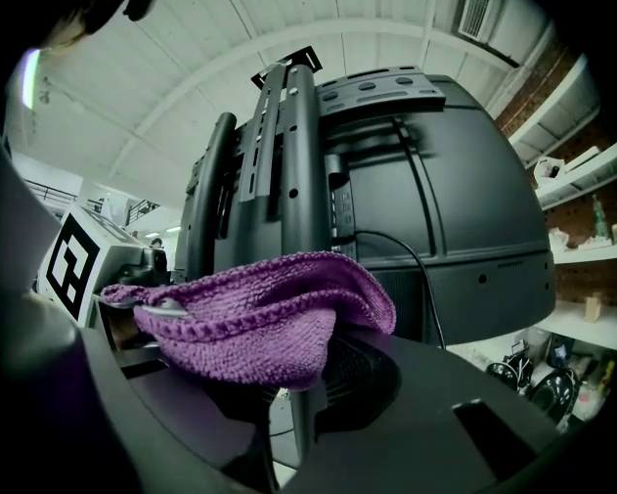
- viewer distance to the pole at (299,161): 14cm.
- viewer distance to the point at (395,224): 20cm.
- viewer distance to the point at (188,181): 227cm.
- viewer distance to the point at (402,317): 15cm.
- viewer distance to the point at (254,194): 22cm.
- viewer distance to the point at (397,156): 21cm.
